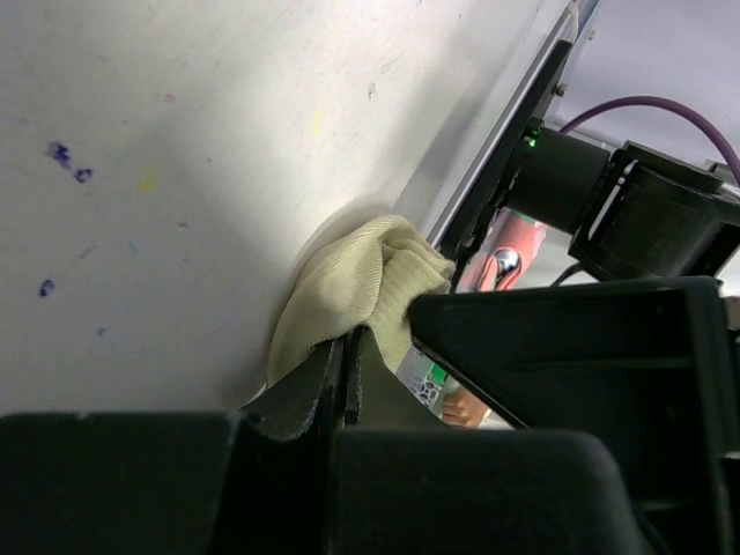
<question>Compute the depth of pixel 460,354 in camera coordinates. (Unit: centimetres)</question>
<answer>About 14.1 centimetres</answer>
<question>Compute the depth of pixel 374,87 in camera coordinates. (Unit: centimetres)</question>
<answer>About 10.7 centimetres</answer>
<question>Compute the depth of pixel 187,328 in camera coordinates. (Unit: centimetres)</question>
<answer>About 8.6 centimetres</answer>
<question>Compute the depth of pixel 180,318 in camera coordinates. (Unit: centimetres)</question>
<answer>About 8.2 centimetres</answer>
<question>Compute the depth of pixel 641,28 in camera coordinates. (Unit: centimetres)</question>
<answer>About 49.4 centimetres</answer>
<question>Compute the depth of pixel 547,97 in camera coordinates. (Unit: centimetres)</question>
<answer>About 34.5 centimetres</answer>
